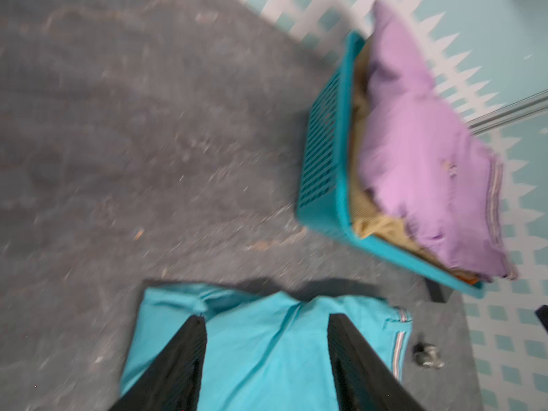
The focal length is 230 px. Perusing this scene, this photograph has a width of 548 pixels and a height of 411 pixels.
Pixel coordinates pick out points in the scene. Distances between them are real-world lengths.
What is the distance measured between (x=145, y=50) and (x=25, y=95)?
12.0 cm

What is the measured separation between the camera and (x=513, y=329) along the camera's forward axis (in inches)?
22.50

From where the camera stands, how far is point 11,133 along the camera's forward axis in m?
0.168

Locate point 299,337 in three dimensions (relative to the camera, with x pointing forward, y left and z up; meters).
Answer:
(0.251, -0.026, -0.132)

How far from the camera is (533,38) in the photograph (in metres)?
0.449

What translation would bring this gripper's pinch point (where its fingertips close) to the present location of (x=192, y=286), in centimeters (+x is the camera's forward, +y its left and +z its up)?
(12.5, 7.5, -2.5)

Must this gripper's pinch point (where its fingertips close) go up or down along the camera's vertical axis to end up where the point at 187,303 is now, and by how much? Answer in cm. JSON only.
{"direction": "down", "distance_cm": 3.5}

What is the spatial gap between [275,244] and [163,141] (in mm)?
172

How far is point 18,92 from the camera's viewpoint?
17.5 cm

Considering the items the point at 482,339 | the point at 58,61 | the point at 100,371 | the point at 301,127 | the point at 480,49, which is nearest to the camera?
the point at 100,371

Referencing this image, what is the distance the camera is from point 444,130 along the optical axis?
0.371 metres

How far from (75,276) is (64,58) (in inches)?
7.28

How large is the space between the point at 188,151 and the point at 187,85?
3.21 inches

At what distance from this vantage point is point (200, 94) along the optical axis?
0.902 ft

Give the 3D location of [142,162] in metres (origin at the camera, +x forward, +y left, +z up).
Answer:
(0.221, 0.130, 0.041)

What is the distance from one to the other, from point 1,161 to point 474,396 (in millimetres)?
839

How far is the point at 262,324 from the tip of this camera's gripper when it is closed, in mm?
146

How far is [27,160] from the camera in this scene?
0.171m

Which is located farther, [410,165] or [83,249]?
[410,165]

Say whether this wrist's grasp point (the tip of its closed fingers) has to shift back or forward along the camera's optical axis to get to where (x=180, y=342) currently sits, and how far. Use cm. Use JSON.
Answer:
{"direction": "back", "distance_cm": 2.0}

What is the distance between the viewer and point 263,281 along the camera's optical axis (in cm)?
27.2

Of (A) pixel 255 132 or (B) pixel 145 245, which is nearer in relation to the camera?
(B) pixel 145 245

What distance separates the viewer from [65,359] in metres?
0.162

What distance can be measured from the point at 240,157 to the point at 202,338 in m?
0.223

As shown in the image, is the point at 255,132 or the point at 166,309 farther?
the point at 255,132

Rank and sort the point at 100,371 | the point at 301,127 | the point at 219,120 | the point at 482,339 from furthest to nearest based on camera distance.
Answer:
the point at 482,339 > the point at 301,127 > the point at 219,120 > the point at 100,371

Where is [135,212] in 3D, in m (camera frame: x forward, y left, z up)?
(0.208, 0.129, -0.006)
